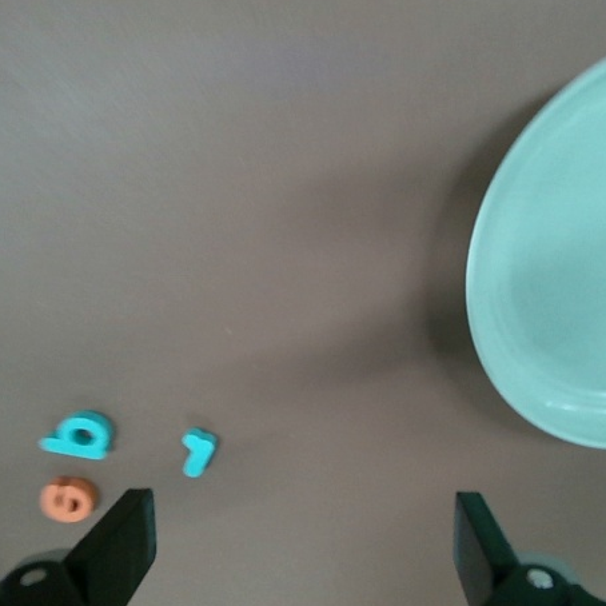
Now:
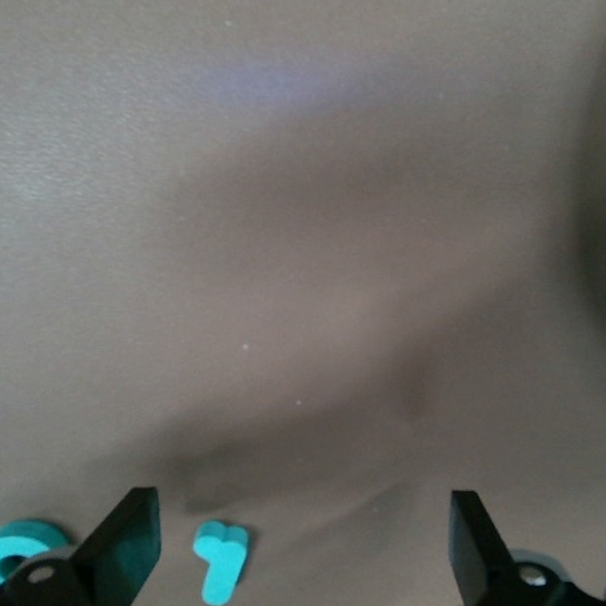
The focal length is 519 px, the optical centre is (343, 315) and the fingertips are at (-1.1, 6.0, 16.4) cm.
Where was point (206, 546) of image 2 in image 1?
[190, 441]
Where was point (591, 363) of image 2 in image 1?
[428, 369]
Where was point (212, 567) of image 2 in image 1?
[192, 454]
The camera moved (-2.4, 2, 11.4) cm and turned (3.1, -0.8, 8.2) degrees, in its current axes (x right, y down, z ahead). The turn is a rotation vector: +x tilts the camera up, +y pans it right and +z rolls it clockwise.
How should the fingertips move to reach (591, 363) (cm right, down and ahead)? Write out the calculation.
Match in image 1: (428, 369)
Lens distortion: small
With the camera's turn undone = (428, 369) rotated by (-3.1, 0.8, -8.2) degrees = (445, 384)
Parallax in x = 445 - 591 = -146 px
Pixels from centre = 445 - 343 = 102 px
Depth = (focal length * move right - pixels from centre * move ahead) / parallax = (519 * (-2.4) - 102 * 11.4) / (-146) = (-1245.6 - 1162.8) / (-146) = -2408.4 / (-146) = 16.5 cm
Right of the camera = (x - centre x) * depth / focal length = (591 - 343) * 16.5 / 519 = 7.9 cm
Down from the camera = (y - centre y) * depth / focal length = (363 - 315) * 16.5 / 519 = 1.5 cm
Offset = (right, down, depth) - fingertips = (7.9, 1.5, 16.5) - (-1.1, 6.0, 16.4) = (9.0, -4.5, 0.1) cm
Would the fingertips close on that exact spot? no
